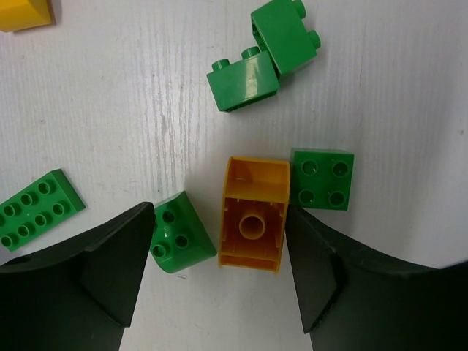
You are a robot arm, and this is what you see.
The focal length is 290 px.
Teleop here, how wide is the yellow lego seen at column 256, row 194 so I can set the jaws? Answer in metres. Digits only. 0.030
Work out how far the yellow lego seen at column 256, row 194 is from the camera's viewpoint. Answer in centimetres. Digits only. 13.9
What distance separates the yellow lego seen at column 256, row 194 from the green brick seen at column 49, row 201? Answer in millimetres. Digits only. 140
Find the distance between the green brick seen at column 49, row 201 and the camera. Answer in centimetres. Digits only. 18.8
